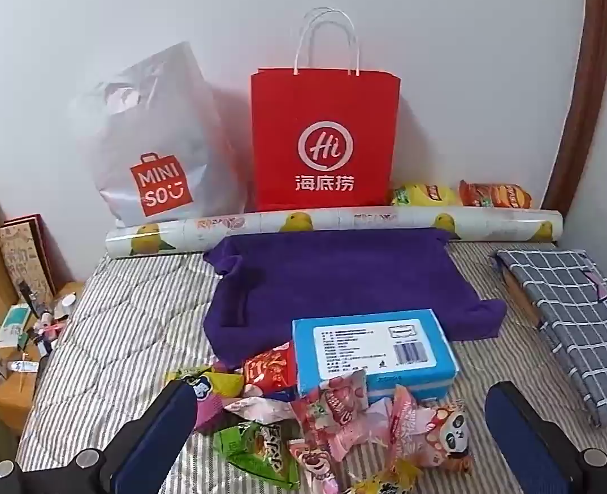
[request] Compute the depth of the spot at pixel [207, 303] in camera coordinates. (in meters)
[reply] The spot at pixel [207, 303] sits about 0.464 m away.
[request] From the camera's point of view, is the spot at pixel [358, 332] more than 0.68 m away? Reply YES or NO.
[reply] NO
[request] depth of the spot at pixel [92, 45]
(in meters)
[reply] Around 0.491 m.
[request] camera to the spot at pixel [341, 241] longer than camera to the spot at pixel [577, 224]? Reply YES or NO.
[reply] NO
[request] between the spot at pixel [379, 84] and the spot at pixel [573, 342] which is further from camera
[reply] The more distant is the spot at pixel [379, 84].
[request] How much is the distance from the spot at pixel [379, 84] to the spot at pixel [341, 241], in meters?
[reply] Around 0.255 m, point to point.
